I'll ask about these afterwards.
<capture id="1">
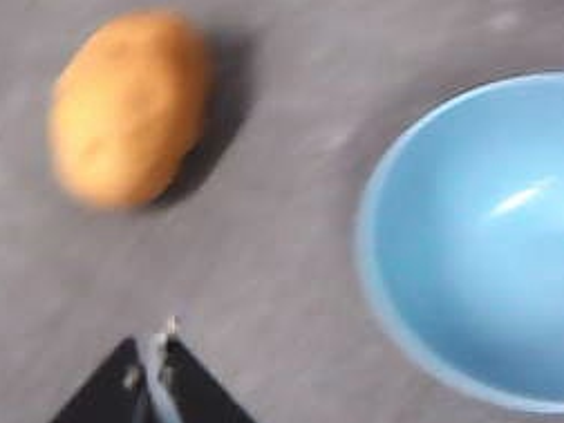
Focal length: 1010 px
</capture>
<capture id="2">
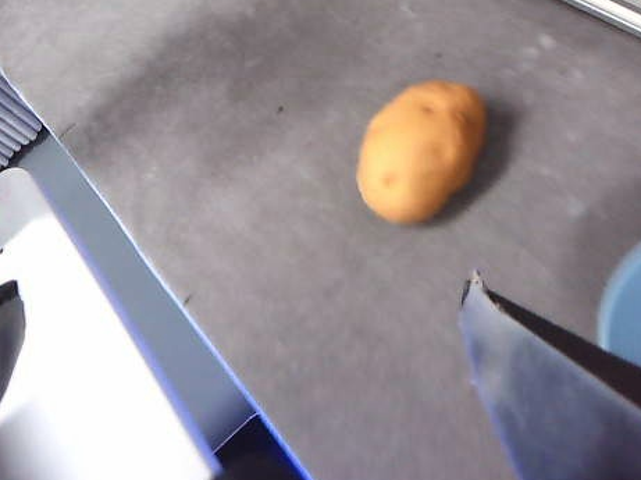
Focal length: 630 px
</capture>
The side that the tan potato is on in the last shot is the right.
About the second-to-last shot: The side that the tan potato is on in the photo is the left.
